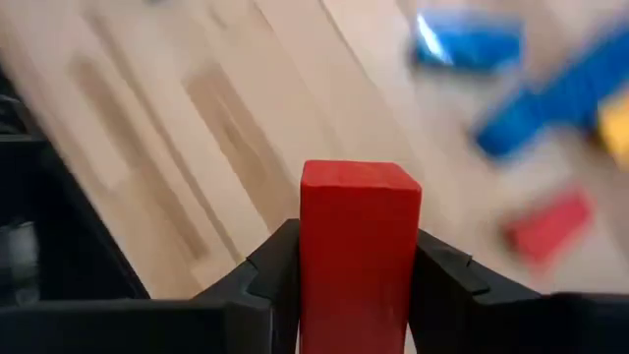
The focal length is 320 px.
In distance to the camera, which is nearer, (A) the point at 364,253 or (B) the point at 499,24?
(A) the point at 364,253

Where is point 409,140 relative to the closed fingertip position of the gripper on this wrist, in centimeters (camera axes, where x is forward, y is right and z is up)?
(12.9, 5.6, 4.8)

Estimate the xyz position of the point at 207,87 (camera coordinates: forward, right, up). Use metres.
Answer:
(0.259, -0.092, 0.075)

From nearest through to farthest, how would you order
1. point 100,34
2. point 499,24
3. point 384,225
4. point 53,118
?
point 384,225 < point 499,24 < point 100,34 < point 53,118

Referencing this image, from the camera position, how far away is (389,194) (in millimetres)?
74

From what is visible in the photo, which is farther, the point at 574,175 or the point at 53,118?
the point at 53,118

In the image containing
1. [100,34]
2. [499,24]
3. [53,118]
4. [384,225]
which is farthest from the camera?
[53,118]

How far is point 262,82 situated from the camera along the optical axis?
250mm

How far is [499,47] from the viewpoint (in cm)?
21.2

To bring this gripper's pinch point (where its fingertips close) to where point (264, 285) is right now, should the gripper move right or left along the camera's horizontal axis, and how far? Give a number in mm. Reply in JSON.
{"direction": "left", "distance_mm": 22}

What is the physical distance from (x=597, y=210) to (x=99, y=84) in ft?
1.339

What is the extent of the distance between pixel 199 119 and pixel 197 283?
0.152 m

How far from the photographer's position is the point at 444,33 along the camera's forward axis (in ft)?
0.711

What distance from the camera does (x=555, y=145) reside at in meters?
0.220

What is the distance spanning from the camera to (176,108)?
268 millimetres

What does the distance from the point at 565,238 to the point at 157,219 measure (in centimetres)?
33.1

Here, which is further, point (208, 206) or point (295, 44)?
point (208, 206)

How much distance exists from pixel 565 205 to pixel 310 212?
0.717ft

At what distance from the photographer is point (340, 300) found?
0.082 m

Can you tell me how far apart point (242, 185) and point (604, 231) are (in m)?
0.275

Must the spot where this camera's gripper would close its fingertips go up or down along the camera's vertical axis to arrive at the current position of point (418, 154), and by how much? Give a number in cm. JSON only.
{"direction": "up", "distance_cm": 3.7}

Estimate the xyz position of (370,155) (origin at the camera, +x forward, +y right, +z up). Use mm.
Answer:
(246, 38, 18)

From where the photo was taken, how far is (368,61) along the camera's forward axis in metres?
0.233

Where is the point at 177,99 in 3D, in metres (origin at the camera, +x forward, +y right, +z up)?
(0.266, -0.121, 0.067)

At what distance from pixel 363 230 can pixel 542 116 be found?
0.196m

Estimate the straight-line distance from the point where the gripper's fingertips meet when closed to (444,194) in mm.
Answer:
155

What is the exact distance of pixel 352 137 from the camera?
24.5 centimetres
